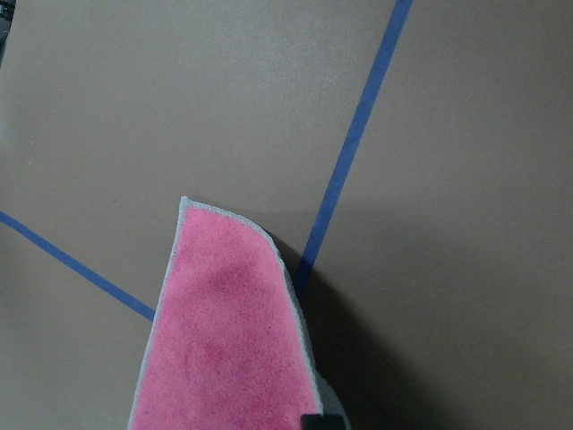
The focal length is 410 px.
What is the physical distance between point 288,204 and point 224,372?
132 mm

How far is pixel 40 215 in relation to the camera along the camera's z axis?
0.41 meters

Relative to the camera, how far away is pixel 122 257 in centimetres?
35.9

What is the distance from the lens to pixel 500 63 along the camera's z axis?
23.6 centimetres

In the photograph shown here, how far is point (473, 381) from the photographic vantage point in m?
0.24

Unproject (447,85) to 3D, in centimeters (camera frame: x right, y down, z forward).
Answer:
(9.6, -7.7, 24.8)

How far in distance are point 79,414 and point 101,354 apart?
0.215 feet

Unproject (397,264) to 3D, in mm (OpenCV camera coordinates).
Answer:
(69, 32, 257)

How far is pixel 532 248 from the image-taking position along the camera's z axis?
22.7 centimetres

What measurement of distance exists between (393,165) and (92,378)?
321mm

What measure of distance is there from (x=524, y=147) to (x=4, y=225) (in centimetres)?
47.9

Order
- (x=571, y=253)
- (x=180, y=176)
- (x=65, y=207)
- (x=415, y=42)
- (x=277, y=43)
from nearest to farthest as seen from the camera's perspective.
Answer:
(x=571, y=253) → (x=415, y=42) → (x=277, y=43) → (x=180, y=176) → (x=65, y=207)

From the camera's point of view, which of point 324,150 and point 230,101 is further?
point 230,101

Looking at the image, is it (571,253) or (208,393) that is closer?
(571,253)

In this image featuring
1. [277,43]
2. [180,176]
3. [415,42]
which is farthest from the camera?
[180,176]

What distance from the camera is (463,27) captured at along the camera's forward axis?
0.24 m

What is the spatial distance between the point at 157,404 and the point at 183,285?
102 mm

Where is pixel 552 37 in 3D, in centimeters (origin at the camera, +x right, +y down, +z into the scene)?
(14.6, -9.7, 22.5)

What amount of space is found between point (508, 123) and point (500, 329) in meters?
0.12

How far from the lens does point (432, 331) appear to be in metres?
0.25

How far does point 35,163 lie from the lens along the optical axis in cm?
41.3

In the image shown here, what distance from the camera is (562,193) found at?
0.22m

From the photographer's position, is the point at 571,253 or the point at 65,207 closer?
the point at 571,253
